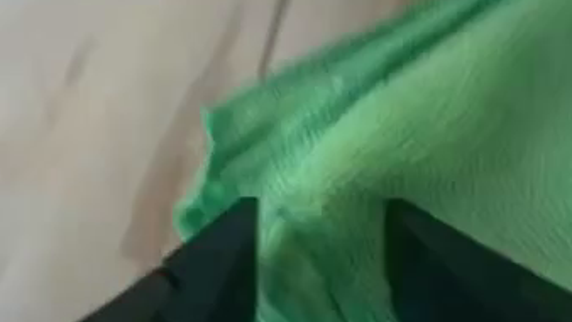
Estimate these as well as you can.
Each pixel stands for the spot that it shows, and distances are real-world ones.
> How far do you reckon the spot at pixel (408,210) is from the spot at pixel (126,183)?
Close to 8.2 centimeters.
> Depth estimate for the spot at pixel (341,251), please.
Estimated at 11.7 centimeters.
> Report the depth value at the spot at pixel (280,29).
It's 16.7 centimeters away.
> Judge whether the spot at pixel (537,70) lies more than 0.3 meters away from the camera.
no
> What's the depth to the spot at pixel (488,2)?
The camera is 16.4 centimeters from the spot at pixel (488,2).
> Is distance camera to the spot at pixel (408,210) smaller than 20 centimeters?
yes
